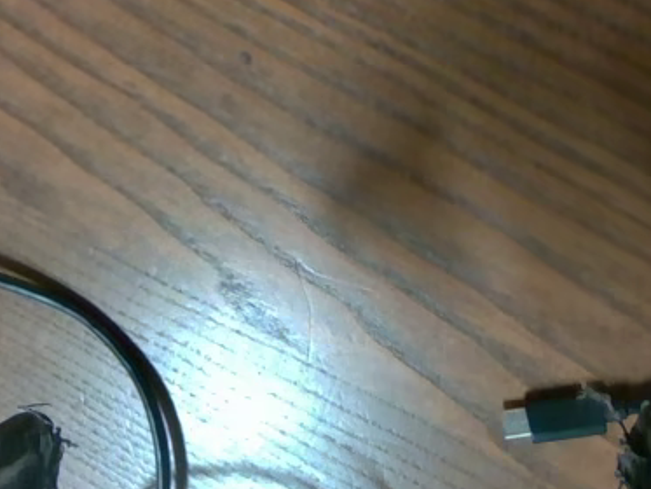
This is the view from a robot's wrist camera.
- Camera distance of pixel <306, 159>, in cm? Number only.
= 16.6
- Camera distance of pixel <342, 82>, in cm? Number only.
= 16.1
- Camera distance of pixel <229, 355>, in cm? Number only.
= 17.9
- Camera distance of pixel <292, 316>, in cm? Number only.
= 17.3
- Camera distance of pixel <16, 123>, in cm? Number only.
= 18.3
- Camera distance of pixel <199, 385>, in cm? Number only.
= 18.3
